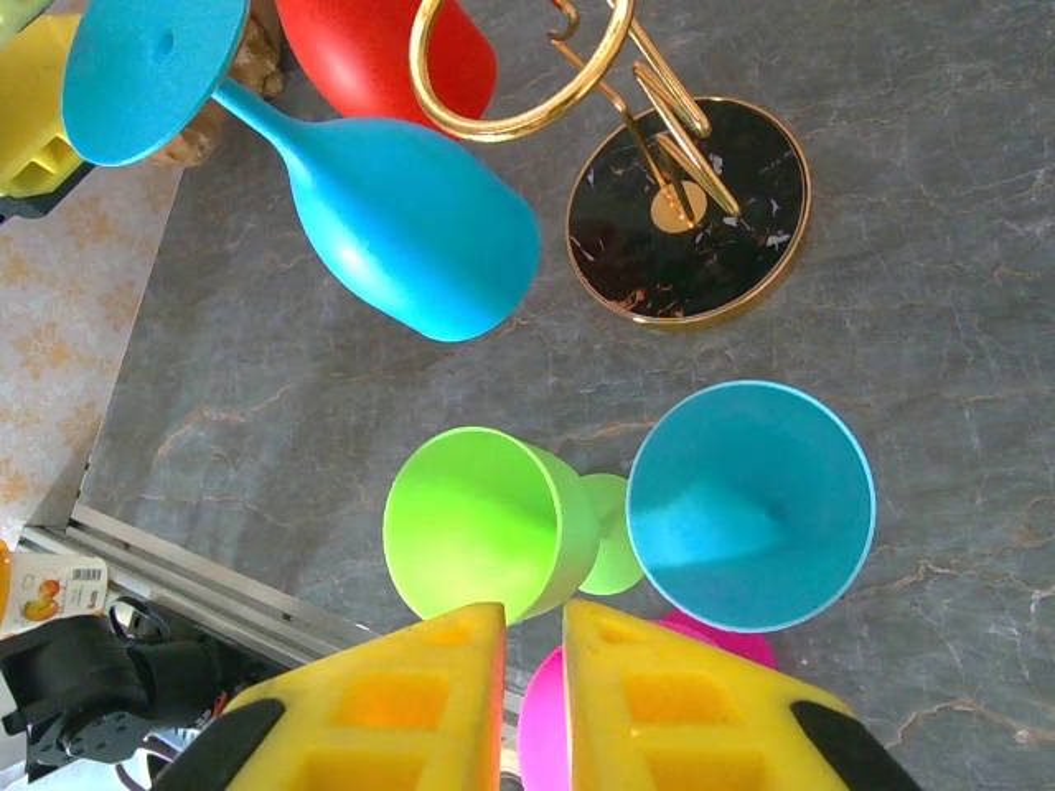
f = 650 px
If the centre marker had to be moved to sit on the blue cup at 752,490, should the marker go right or left?

Right

If a divider is placed between the blue cup at 752,490 and the green cup at 492,519, on which side of it in the image does the blue cup at 752,490 end up, right or left?

Right

